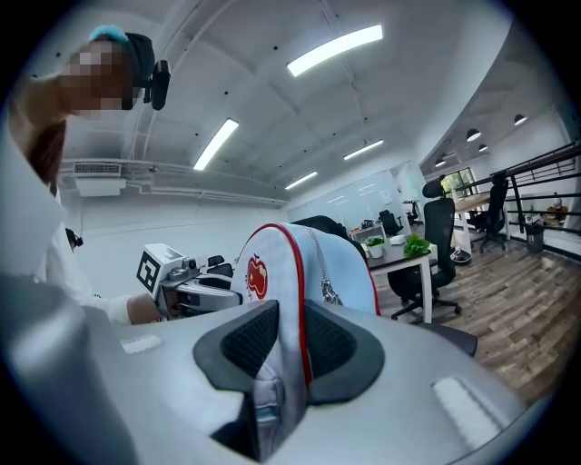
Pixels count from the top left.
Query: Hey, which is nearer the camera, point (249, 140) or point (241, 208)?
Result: point (249, 140)
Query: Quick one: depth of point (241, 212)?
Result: 4.32 metres
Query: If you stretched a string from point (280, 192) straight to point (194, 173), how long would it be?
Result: 3.53 metres
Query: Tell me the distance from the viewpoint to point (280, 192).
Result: 5.81 metres
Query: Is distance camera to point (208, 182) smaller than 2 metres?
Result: no
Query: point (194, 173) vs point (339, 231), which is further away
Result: point (194, 173)
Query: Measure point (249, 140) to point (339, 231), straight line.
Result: 3.54 metres
